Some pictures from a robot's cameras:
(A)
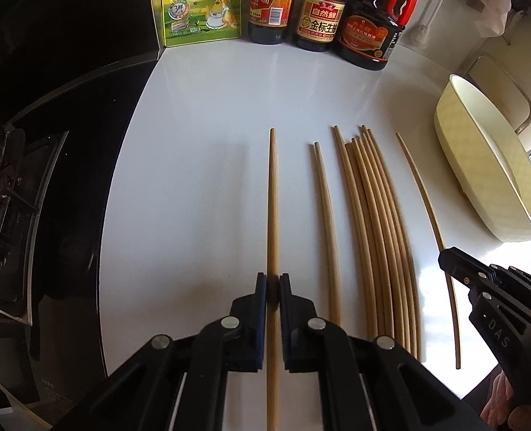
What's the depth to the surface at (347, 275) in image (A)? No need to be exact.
I'd estimate 0.16 meters.

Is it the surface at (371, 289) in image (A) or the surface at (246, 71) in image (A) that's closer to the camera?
The surface at (371, 289) in image (A) is nearer.

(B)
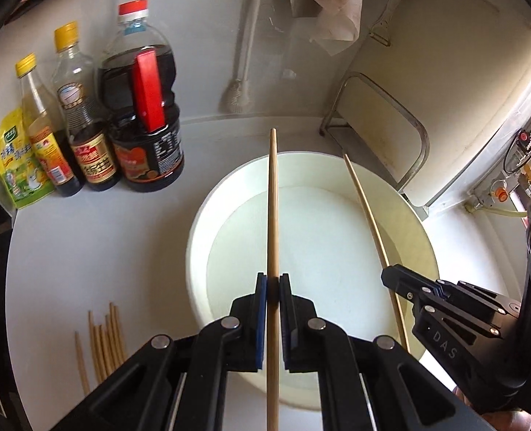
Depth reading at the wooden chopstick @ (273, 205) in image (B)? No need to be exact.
The wooden chopstick @ (273, 205) in image (B) sits about 0.15 meters away.

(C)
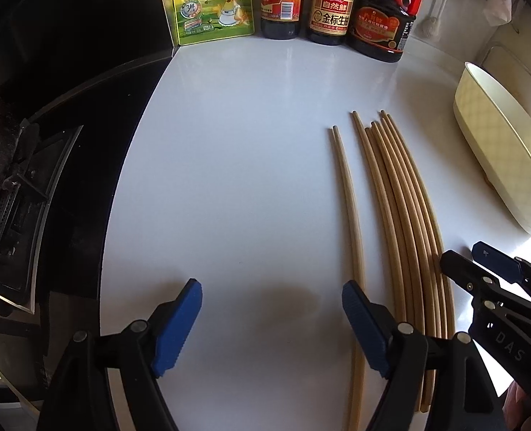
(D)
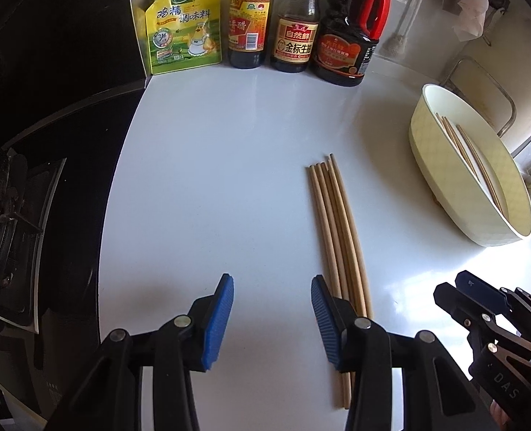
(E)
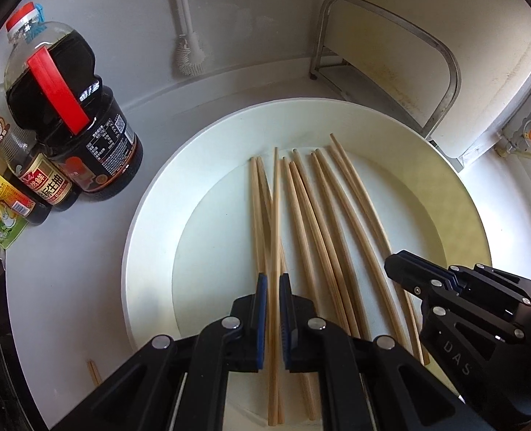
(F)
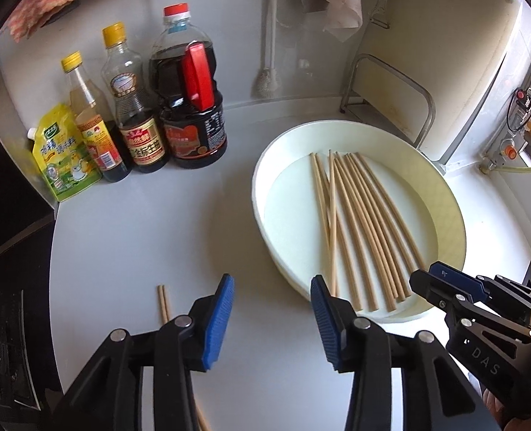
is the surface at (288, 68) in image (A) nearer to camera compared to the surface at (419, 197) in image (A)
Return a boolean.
False

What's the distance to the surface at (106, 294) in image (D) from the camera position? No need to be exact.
Its depth is about 0.16 meters.

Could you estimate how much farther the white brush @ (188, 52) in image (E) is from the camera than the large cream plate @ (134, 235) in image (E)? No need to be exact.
It's 0.08 meters deeper.

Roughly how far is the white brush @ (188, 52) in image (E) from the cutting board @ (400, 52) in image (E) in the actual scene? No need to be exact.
Looks like 0.24 meters.

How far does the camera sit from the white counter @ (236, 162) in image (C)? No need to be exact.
Looks like 0.17 meters.

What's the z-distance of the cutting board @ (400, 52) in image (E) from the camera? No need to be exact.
About 0.16 meters.

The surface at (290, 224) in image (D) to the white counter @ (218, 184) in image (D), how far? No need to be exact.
Approximately 0.08 meters.

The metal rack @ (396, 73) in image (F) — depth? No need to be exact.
Around 0.28 meters.

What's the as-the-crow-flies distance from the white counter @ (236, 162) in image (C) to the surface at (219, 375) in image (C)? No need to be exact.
That's roughly 0.15 meters.

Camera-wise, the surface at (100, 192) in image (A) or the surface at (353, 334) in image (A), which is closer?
Pretty sure it's the surface at (353, 334) in image (A).

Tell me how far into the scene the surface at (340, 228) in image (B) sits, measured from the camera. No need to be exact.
Its depth is about 0.29 meters.

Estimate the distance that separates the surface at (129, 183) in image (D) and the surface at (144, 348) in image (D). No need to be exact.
roughly 0.19 meters

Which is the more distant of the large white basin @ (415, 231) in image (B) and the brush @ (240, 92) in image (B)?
The brush is farther.

